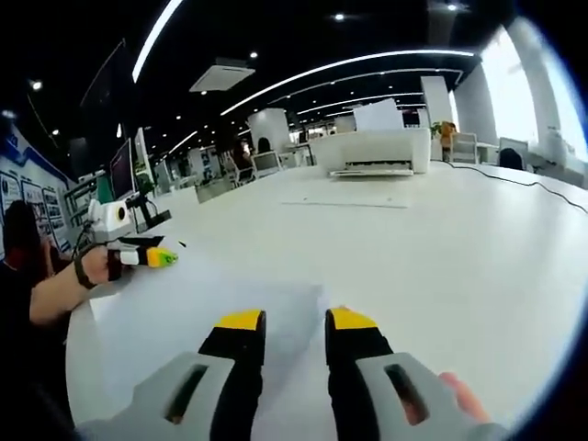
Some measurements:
Query: What's the depth of the thin paper seen at (220,303) in this frame?
a: 18 centimetres
b: 12 centimetres
Result: a
Query: what is distance of the point at (422,133) to the camera
a: 17 centimetres
b: 27 centimetres
c: 42 centimetres
Result: c
Query: Tell me which of the point at (213,185) and the point at (380,160) sits nearer to the lens.
a: the point at (380,160)
b: the point at (213,185)
Result: a
Query: Does the gap between the lens and the white printer seen at (372,152) exceed 80 centimetres?
a: No
b: Yes
Result: a
